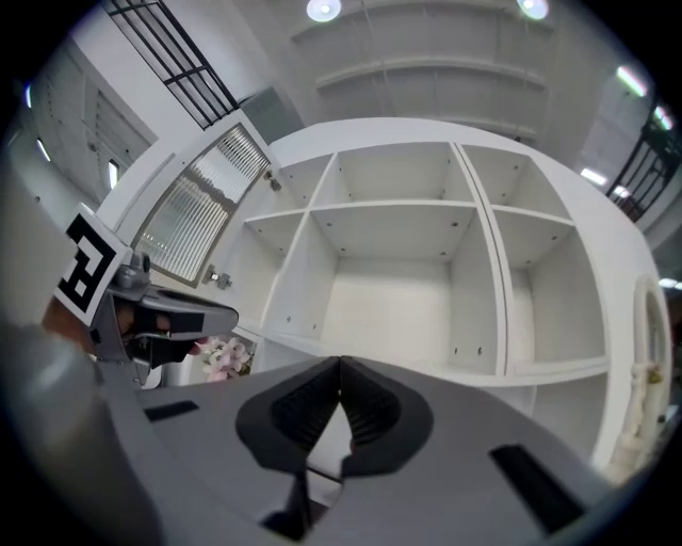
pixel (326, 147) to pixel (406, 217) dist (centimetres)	125
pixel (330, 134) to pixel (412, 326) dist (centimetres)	176
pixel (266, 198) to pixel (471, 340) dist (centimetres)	77
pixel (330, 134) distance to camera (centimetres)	128
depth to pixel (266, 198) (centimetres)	57
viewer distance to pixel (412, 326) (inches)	17
